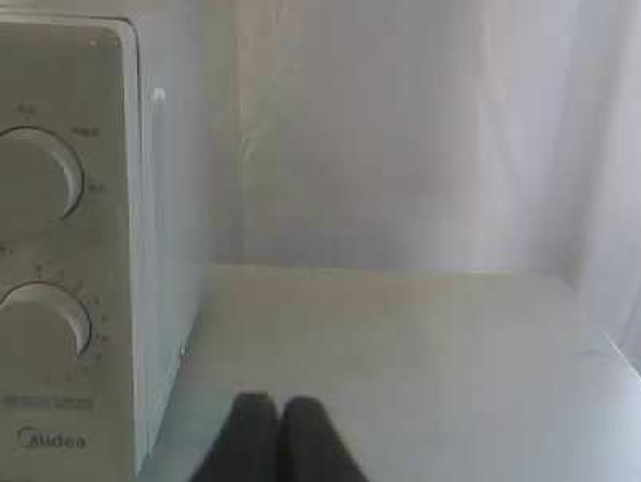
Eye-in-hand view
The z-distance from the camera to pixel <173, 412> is 21.6in.
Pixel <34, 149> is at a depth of 13.6in.
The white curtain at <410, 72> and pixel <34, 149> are 20.5in apart.
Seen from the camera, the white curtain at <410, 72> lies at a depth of 31.6in.
